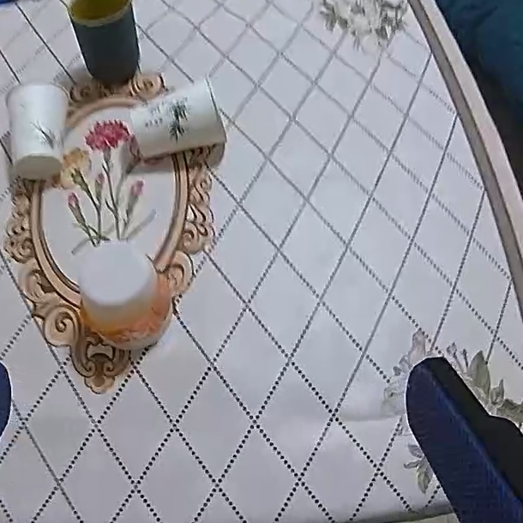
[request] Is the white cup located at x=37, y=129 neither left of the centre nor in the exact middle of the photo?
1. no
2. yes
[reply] 1
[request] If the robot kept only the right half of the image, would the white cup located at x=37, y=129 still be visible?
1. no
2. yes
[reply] 1
